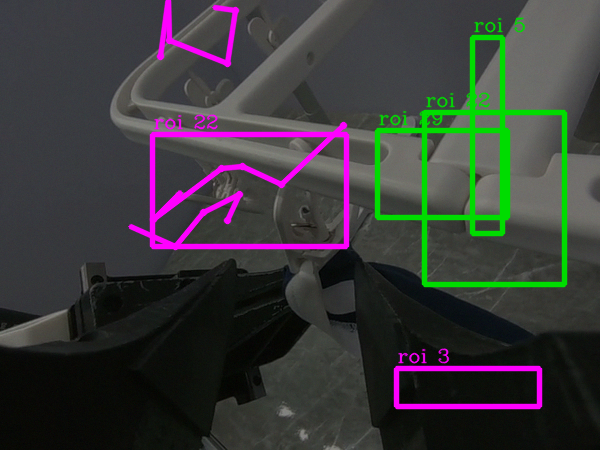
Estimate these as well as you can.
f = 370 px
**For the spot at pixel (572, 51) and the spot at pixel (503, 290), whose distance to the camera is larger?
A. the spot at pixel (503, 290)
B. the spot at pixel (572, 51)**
A.

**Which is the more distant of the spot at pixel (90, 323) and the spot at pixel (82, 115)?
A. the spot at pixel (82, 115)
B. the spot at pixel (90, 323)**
A.

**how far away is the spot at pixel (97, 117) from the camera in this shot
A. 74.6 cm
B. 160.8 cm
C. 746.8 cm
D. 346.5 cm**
A.

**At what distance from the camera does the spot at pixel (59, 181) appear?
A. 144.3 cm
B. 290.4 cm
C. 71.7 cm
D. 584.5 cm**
C.

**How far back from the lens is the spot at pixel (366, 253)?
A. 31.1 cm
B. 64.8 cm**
B.

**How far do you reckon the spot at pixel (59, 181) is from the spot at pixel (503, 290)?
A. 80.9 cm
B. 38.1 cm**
A.

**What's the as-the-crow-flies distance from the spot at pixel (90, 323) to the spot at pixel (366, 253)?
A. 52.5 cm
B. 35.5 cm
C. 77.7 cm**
A.

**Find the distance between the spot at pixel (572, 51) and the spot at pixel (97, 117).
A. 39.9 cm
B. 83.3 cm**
B.

